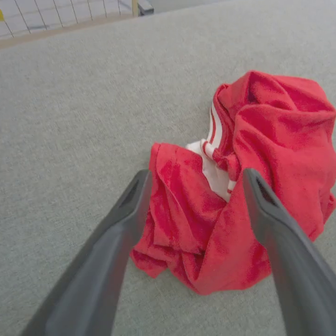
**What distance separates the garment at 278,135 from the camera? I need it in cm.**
17.6 cm

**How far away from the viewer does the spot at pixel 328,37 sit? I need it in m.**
0.362 m

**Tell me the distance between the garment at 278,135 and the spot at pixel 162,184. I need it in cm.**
10.2 cm

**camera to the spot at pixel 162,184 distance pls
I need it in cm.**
18.4 cm

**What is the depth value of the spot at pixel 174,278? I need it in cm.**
19.1 cm

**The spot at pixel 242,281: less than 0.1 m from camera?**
No

